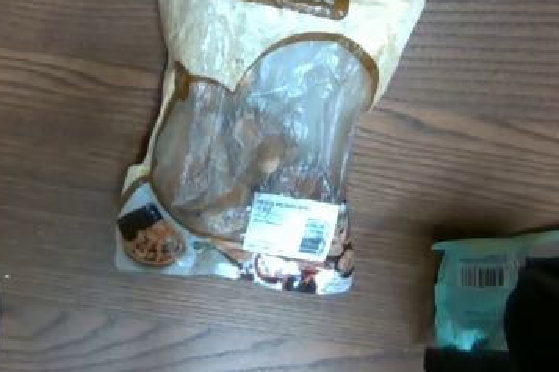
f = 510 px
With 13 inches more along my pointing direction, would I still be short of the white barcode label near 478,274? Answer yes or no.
No
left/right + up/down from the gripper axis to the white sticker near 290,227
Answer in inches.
1.2 inches right, 4.3 inches down
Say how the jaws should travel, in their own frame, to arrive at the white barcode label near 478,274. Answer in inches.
5.8 inches right, 5.9 inches down, 6.5 inches forward
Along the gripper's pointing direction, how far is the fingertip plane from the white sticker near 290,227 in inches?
Approx. 6.4 inches
